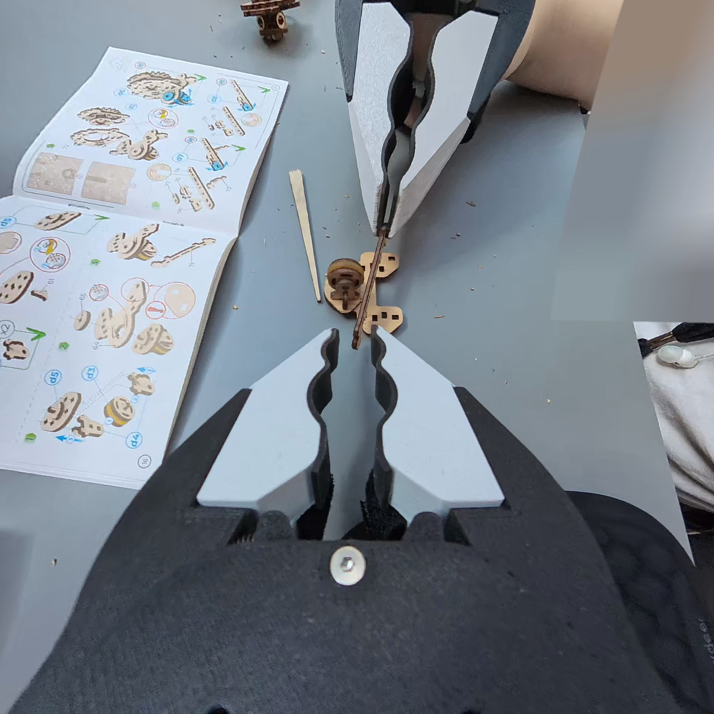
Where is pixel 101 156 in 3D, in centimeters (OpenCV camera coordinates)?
(-16.9, -13.2, 19.8)

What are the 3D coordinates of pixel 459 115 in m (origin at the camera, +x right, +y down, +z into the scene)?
(0.049, -0.117, 0.145)

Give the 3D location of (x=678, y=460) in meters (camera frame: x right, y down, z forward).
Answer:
(0.243, 0.078, 0.227)

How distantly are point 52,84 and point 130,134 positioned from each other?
8.3 cm

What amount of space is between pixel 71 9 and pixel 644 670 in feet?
1.57

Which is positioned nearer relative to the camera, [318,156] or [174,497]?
[174,497]

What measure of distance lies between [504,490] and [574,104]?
14.49 inches

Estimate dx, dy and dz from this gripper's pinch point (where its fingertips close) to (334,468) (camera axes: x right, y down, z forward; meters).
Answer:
(-0.011, 0.073, 0.005)

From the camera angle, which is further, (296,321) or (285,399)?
(296,321)

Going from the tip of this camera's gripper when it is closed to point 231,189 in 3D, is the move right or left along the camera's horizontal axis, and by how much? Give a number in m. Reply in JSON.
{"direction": "left", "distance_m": 0.083}

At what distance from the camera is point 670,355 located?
21.2 cm

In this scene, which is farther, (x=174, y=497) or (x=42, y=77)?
(x=42, y=77)

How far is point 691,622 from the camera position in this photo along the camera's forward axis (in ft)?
0.43

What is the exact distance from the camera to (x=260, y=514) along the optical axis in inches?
2.50

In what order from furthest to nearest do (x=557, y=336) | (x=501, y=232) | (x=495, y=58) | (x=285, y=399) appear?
(x=501, y=232)
(x=557, y=336)
(x=495, y=58)
(x=285, y=399)

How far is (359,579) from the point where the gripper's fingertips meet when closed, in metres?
0.12

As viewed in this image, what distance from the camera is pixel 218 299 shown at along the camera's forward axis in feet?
0.60

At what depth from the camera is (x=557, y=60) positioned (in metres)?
0.24

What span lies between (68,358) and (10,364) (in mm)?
27

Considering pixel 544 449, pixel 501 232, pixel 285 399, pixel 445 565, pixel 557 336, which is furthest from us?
pixel 501 232

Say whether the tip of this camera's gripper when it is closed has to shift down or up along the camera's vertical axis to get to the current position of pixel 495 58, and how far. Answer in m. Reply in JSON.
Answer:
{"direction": "up", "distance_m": 0.124}

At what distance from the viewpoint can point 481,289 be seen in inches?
7.89

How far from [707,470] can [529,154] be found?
275 mm

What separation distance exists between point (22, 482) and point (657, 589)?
0.983 ft

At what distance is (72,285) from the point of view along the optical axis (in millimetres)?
165

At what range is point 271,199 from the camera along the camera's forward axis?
0.683ft

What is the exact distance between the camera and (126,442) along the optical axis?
0.494ft
